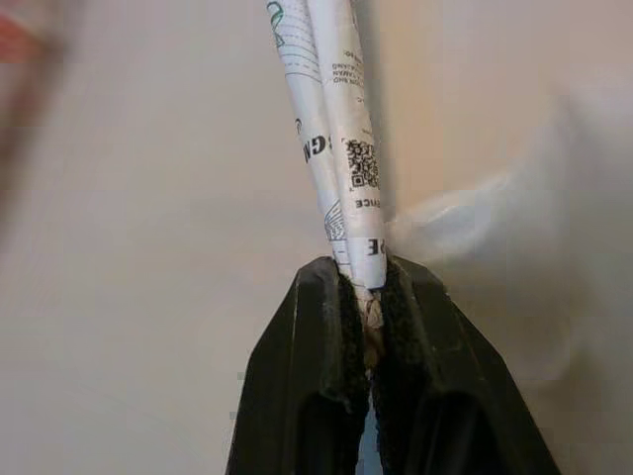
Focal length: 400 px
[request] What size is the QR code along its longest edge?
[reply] 1 cm
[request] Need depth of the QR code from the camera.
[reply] 9 cm
